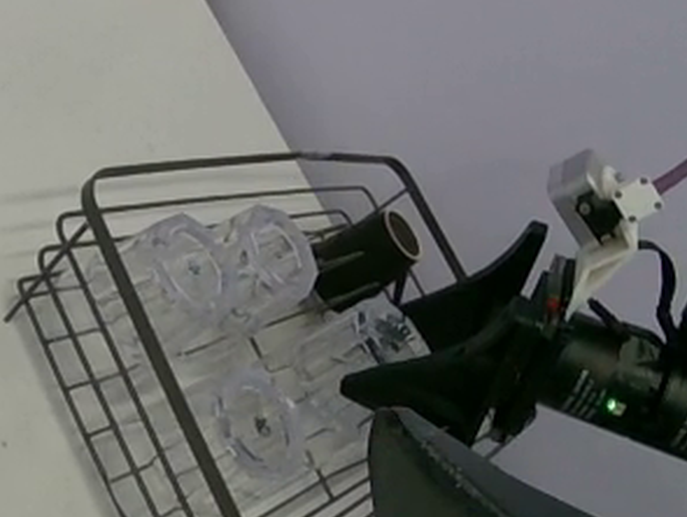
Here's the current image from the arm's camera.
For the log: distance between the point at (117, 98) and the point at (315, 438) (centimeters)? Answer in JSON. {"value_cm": 31.5}
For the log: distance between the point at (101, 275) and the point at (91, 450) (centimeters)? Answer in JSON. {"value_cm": 10.5}
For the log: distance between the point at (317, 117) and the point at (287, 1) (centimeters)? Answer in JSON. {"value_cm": 12.3}
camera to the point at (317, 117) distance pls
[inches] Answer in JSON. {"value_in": 37.7}
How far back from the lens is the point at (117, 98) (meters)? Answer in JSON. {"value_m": 0.731}
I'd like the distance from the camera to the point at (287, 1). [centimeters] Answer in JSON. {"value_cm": 95.4}
